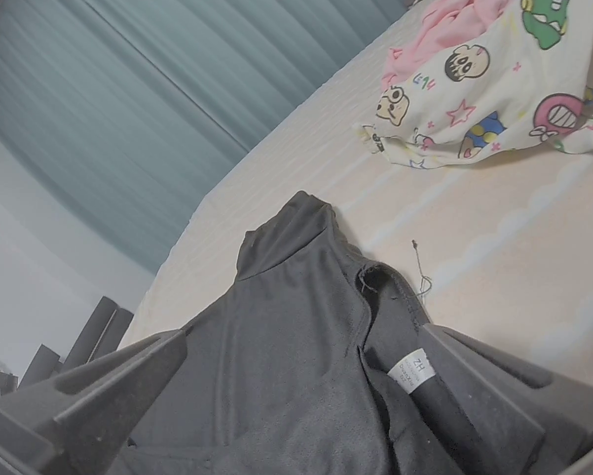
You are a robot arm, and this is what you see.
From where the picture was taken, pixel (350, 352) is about 7 inches away.
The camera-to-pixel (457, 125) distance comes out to 7 inches.
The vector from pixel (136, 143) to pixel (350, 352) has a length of 78 inches.
